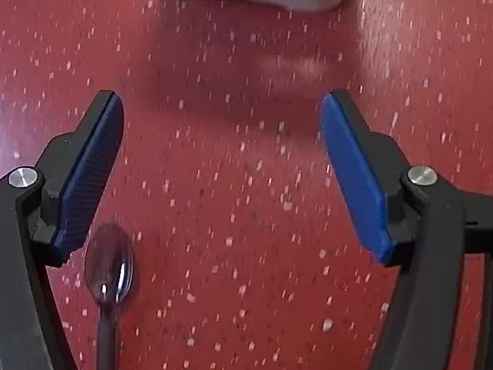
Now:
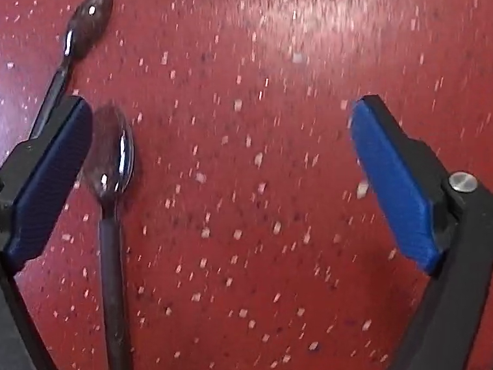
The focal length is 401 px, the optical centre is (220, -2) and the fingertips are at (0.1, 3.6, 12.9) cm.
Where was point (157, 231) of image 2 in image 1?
[148, 334]
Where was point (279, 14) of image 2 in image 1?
[275, 162]
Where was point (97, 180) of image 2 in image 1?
[98, 289]
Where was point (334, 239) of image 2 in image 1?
[297, 360]
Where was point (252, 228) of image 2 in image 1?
[230, 343]
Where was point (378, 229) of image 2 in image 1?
[335, 357]
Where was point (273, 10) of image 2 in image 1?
[271, 156]
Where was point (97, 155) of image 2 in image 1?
[98, 262]
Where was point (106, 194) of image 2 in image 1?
[106, 302]
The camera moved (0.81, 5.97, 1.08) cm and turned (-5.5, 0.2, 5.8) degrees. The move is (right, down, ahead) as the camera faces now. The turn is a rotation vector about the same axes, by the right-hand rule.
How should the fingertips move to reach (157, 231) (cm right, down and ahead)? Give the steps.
Same point in image 1: (148, 334)
Lens distortion: too large to triangulate
Depth ≈ 16.3 cm
Right of the camera ≈ -3.0 cm
Down from the camera ≈ 10.9 cm
Offset = (right, down, depth) − fingertips = (-3.0, 10.9, 16.3) − (0.1, 3.6, 12.9) = (-3.1, 7.3, 3.4) cm
Between the fingers? no
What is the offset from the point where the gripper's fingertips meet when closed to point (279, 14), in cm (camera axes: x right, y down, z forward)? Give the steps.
Same point in image 1: (275, 162)
Lens distortion: too large to triangulate
Depth ≈ 21.0 cm
Right of the camera = (x − centre x) × depth ÷ focal length = (279 − 220) × 21.0 ÷ 401 = 3.1 cm
Down from the camera = (y − centre y) × depth ÷ focal length = (14 − (-2)) × 21.0 ÷ 401 = 0.8 cm
Offset = (right, down, depth) − fingertips = (3.1, 0.8, 21.0) − (0.1, 3.6, 12.9) = (3.0, -2.8, 8.1) cm
Between the fingers? no
